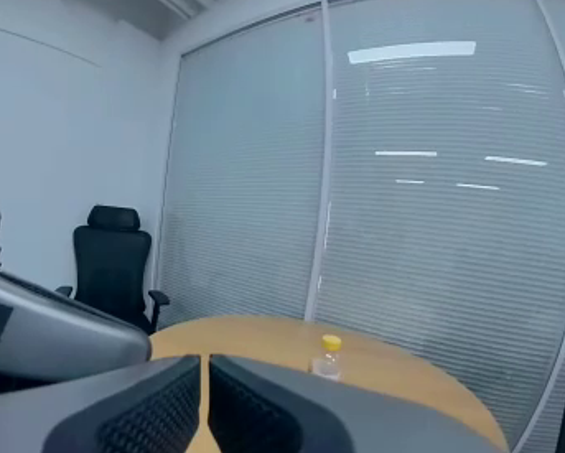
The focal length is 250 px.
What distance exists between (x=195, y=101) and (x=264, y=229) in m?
1.03

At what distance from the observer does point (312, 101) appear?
1.22 metres

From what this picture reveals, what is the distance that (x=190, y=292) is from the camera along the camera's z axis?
147.2 cm

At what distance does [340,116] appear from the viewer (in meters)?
1.16

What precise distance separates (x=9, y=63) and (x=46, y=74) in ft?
0.84

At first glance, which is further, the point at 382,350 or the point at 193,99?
the point at 193,99

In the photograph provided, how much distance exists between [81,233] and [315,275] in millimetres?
1416

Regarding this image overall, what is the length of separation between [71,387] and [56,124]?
1787mm

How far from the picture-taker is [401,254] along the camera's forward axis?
1.04 m

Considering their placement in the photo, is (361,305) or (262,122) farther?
(262,122)

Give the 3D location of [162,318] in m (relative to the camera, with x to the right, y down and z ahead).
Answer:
(-0.824, 0.674, 1.562)

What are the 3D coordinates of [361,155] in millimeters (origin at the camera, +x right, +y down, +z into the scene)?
(357, -308, 1122)

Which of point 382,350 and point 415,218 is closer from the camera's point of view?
point 382,350

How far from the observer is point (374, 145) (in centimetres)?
110.1

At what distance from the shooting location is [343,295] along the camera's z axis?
1127 mm

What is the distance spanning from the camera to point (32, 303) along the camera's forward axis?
5.9cm

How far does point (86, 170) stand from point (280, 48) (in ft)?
4.73

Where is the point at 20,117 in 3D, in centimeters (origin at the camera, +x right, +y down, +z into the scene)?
(-145.5, -67.4, 85.0)

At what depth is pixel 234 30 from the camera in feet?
4.55

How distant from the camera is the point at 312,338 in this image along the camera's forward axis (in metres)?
0.94

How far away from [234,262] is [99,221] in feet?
3.08
